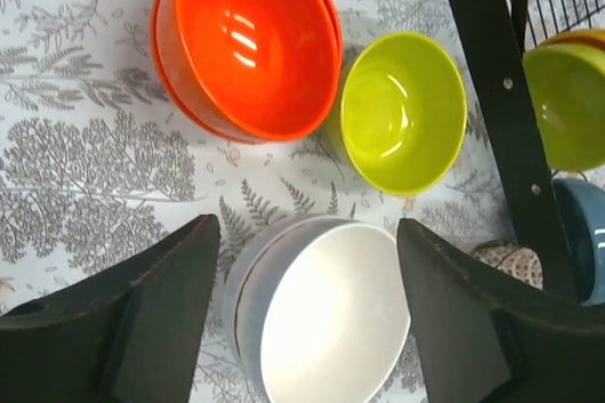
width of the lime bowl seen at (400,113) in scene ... 4.0 inches
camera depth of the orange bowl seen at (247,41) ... 10.3 inches
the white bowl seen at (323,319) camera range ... 11.9 inches
